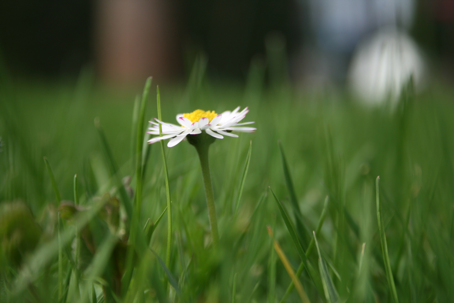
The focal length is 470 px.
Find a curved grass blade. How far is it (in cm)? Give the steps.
Position in the image: (167, 191)
Edge pixels: (159, 87), (166, 288)
Size in pixels = √((166 − 159)² + (288 − 87)²) = 201 px
Real size ≈ 4.1 cm
Depth = focal length × real size / size in pixels = 470 × 4.1 / 201 = 9.6 cm
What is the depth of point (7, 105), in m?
0.142
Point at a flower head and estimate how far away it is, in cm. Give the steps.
Position in the image: (201, 125)
Edge pixels: (146, 132), (253, 122)
Size in pixels = √((253 − 146)² + (132 − 122)²) = 107 px
Real size ≈ 2.3 cm
Depth = focal length × real size / size in pixels = 470 × 2.3 / 107 = 10.1 cm
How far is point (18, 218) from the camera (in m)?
0.104
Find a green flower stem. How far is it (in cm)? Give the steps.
Position in the image: (205, 165)
Edge pixels: (200, 133), (217, 247)
Size in pixels = √((217 − 200)² + (247 − 133)²) = 115 px
Real size ≈ 2.5 cm
Depth = focal length × real size / size in pixels = 470 × 2.5 / 115 = 10.2 cm
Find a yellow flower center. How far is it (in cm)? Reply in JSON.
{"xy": [200, 115], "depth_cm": 10.5}
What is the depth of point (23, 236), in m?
0.105
